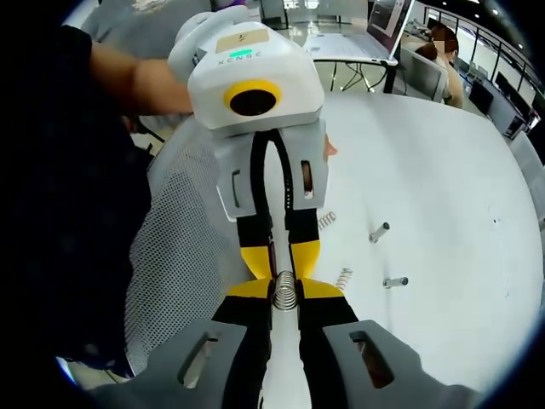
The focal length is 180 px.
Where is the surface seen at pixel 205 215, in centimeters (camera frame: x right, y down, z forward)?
(-10.6, 2.0, 24.4)

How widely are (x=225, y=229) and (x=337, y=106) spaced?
42.4 cm

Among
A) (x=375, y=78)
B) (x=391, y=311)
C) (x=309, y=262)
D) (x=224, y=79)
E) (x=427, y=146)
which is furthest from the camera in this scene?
(x=375, y=78)

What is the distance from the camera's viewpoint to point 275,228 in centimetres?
29.5

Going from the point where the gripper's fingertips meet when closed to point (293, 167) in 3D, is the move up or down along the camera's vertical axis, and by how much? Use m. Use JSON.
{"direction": "up", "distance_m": 0.084}

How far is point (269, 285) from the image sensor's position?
4.03 inches

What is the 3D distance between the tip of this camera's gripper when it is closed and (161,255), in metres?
0.149

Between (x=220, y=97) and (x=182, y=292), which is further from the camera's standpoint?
(x=182, y=292)

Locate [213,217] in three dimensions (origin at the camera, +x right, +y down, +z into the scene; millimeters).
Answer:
(-99, 25, 256)

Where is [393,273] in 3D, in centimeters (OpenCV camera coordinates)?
(17.9, 11.3, 22.4)

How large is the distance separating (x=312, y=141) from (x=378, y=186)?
245 millimetres

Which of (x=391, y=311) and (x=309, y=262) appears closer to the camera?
(x=309, y=262)

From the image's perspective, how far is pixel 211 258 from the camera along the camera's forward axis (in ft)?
0.783

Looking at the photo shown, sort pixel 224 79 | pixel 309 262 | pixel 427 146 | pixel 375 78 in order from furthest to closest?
pixel 375 78
pixel 427 146
pixel 309 262
pixel 224 79

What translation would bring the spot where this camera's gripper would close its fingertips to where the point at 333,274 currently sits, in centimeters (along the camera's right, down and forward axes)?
(7.6, 4.7, 11.8)

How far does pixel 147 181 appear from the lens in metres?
0.163

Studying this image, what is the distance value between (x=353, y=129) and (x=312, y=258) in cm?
36.7

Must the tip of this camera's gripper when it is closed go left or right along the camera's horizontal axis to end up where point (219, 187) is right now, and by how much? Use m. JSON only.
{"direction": "left", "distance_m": 0.048}

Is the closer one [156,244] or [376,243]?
[156,244]

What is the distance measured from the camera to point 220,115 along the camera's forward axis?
8.6 cm

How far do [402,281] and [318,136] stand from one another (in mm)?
198

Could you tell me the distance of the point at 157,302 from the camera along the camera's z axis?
0.475 ft

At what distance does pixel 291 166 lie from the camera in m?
0.120

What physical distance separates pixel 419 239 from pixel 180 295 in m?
0.374

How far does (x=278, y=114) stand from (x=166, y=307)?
0.225 metres

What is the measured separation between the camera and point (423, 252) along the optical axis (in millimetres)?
226

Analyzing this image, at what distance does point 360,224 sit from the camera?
0.273 m
